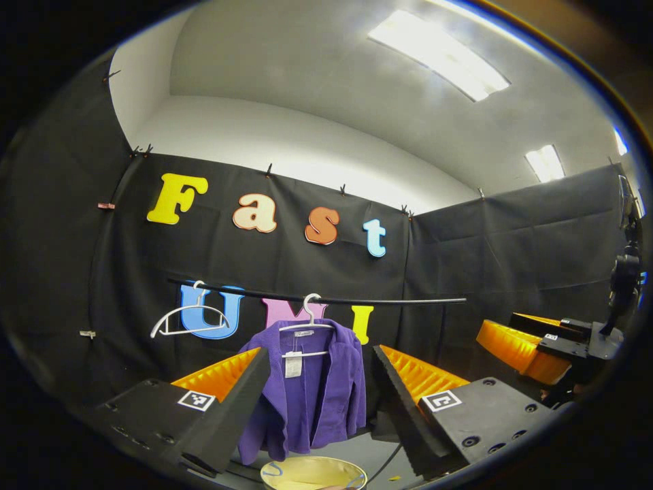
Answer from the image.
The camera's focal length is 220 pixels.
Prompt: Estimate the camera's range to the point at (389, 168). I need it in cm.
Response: Maybe 213 centimetres.

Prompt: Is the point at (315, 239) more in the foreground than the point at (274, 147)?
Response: yep

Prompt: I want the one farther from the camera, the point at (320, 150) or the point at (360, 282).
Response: Farther: the point at (320, 150)

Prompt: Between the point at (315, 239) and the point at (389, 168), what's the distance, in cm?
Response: Looks like 149 centimetres.

